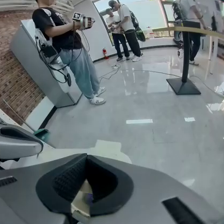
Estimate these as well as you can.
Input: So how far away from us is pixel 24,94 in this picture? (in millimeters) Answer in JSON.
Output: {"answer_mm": 768}
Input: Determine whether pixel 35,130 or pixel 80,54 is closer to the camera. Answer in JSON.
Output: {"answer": "pixel 80,54"}
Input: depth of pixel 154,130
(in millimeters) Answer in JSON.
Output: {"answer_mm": 700}
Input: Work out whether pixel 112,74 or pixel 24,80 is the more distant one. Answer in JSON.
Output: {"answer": "pixel 112,74"}
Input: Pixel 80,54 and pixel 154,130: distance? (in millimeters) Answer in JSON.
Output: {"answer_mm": 984}
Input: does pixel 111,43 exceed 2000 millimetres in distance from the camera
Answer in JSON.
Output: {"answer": true}
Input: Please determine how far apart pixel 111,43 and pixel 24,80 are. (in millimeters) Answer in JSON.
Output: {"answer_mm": 3323}
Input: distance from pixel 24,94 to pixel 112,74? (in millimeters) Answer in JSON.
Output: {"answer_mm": 1730}
